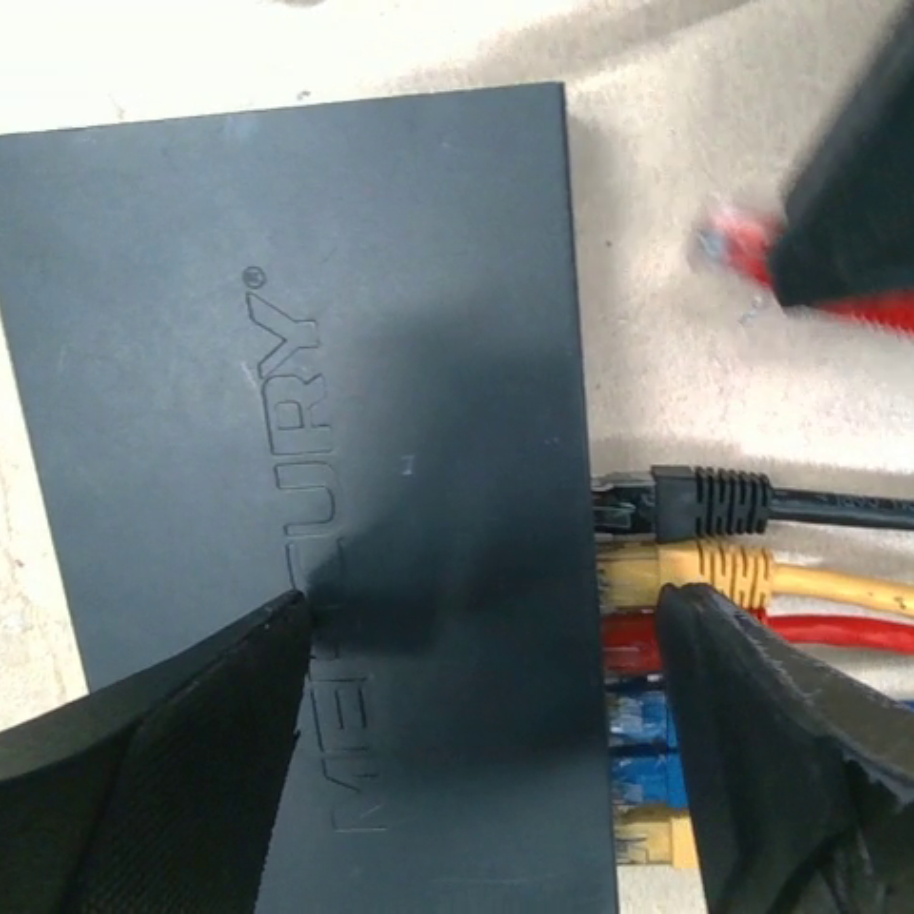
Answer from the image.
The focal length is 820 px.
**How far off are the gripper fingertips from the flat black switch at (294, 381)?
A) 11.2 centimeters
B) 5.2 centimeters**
B

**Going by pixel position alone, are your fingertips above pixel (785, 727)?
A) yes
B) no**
A

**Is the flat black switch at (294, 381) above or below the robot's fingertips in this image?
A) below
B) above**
B

